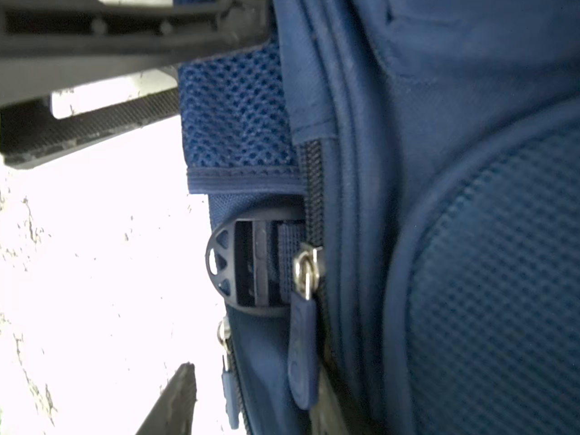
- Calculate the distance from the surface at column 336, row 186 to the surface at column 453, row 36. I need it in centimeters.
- 3.7 cm
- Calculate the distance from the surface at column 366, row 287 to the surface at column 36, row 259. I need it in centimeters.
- 19.4 cm
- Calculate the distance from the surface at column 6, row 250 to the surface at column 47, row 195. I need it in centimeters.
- 5.4 cm
